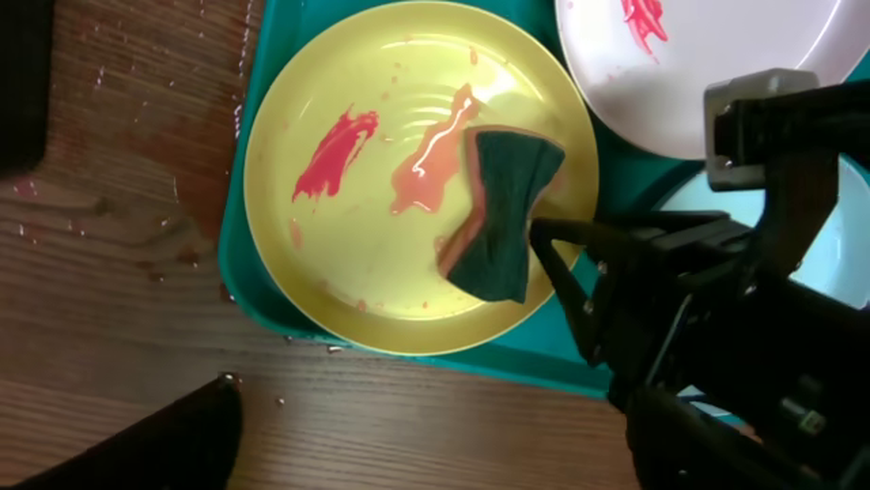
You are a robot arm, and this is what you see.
How far do I shift left or right to line up with the teal tray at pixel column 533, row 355?
66 millimeters right.

The sponge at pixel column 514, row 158 within 90 millimeters of the fingers' ends?
No.

depth from camera for the teal tray
296 millimeters.

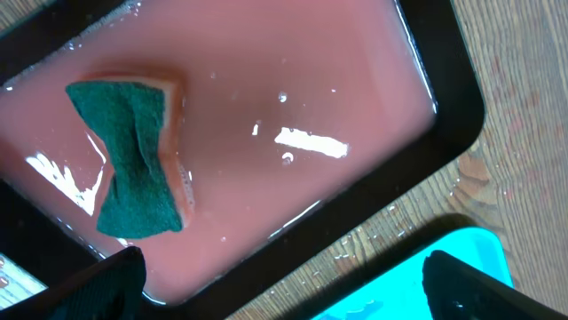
How far do I shift left or right to line up with the sponge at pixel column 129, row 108?
80 millimeters left.

depth from camera for the sponge
149 millimeters.

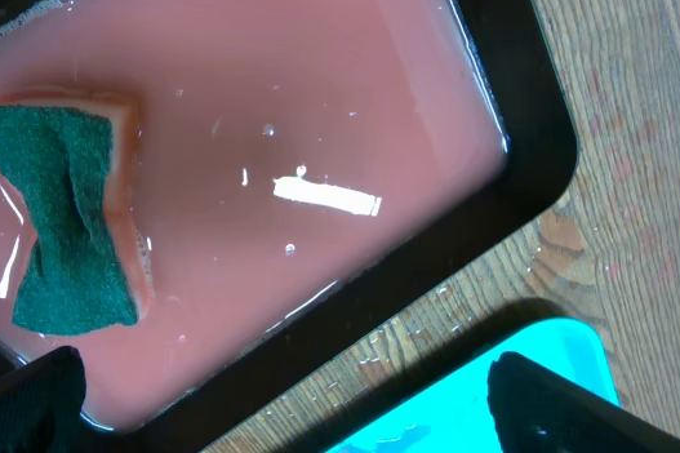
How far do I shift left or right to line up with the sponge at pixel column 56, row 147?
82 millimeters left.

depth from camera for the sponge
149 millimeters.

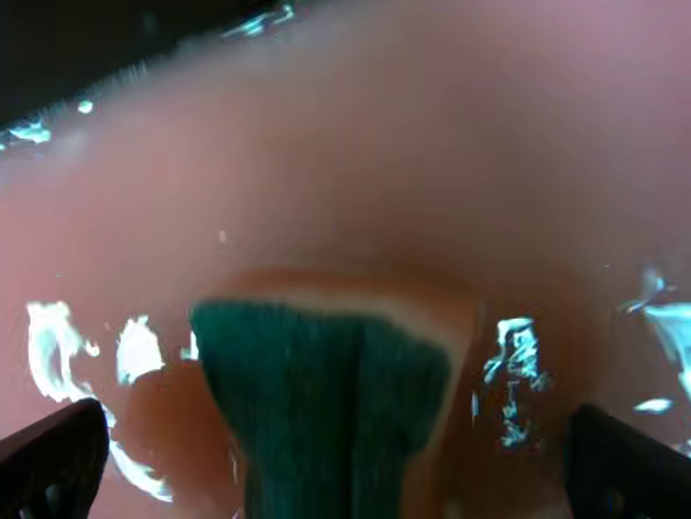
depth from camera for the sponge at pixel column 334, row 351
85 millimeters.

